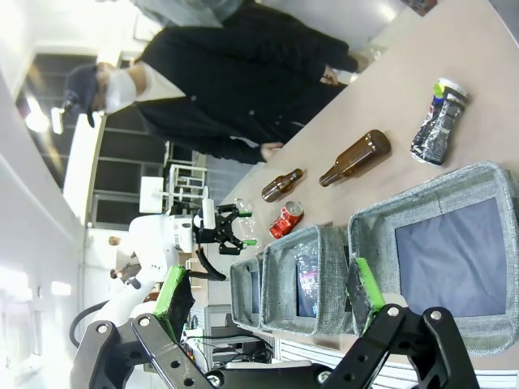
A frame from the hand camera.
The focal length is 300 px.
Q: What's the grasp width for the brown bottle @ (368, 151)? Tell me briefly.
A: My estimate is 48 mm.
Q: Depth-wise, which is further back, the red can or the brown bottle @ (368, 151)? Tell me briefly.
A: Farther: the red can
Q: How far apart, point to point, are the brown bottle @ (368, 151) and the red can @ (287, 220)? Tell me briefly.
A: The distance is about 351 mm.
